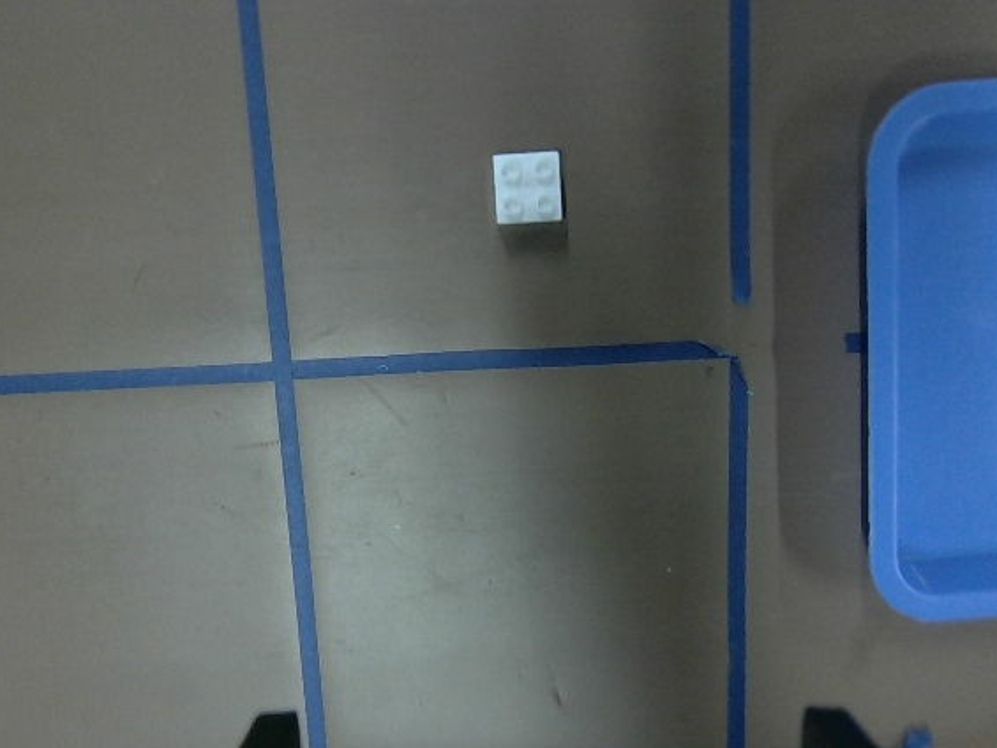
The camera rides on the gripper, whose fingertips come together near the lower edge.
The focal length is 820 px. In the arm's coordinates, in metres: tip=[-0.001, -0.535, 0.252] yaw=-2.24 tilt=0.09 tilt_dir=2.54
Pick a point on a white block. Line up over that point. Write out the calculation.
White block: at (528, 177)
Going straight down, the gripper lands at: (512, 440)
Error right in the image ≈ 0.007 m
Error up in the image ≈ 0.128 m
Image right, in the arm's axes = (cos(yaw), sin(yaw)) = (cos(-2.24), sin(-2.24)) = (-0.620, -0.784)
Image up, in the arm's axes = (-sin(yaw), cos(yaw)) = (0.784, -0.620)
Move = error right × image right + error up × image up = 0.007 × (-0.620, -0.784) + 0.128 × (0.784, -0.620) = (0.096, -0.085) m
Goal = tip + move = (-0.001, -0.535) + (0.096, -0.085) = (0.095, -0.620) m
Length of the move = √(0.096² + (-0.085)²) = 0.128 m
Already lined up (within 0.02 m)? 0.128 ≥ 0.02, so no
